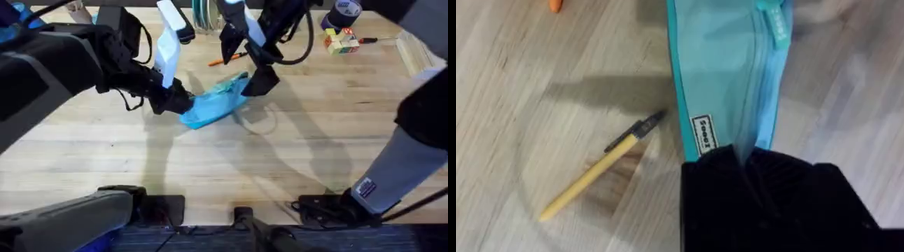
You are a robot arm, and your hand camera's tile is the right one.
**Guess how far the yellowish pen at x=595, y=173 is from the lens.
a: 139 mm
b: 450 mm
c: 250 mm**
c

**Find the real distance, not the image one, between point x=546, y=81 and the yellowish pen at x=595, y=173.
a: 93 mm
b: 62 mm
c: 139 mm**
a

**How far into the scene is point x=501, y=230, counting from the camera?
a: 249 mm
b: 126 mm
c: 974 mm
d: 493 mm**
a

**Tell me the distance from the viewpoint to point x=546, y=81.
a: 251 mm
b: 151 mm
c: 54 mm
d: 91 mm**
a

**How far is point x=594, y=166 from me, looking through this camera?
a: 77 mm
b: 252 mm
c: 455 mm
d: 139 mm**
b

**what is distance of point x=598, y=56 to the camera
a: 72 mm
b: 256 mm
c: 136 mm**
b

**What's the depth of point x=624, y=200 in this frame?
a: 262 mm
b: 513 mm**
a

